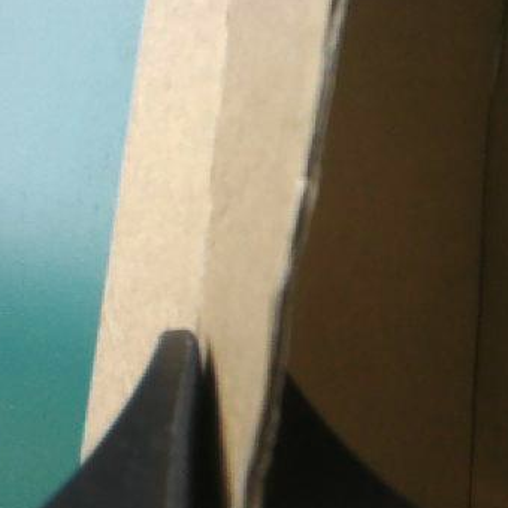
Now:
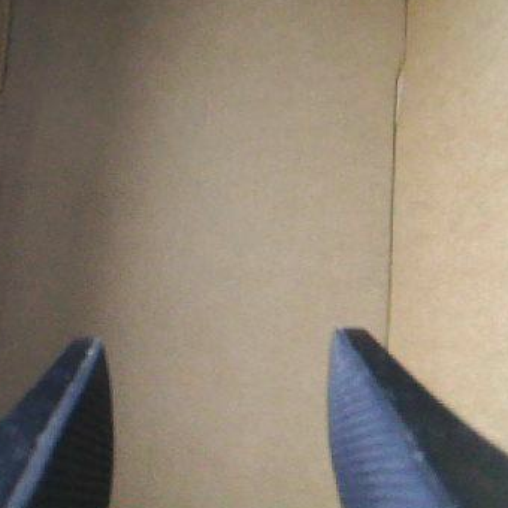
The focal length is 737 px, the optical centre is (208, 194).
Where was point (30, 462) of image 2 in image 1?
on the gripper
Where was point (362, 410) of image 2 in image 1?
on the gripper
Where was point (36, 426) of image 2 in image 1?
on the gripper
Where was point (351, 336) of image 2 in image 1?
on the gripper
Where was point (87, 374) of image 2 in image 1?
on the gripper
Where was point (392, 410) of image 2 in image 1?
on the gripper
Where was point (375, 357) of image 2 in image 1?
on the gripper
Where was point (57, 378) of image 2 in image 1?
on the gripper
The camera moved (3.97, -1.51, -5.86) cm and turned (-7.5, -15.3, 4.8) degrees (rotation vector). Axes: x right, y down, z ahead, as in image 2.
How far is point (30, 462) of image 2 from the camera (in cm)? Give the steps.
In image 1: it moves with the camera, so can't triangulate
Depth ~ 8.1 cm
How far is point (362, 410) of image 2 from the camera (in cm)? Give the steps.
In image 1: it moves with the camera, so can't triangulate
Depth ~ 9.5 cm
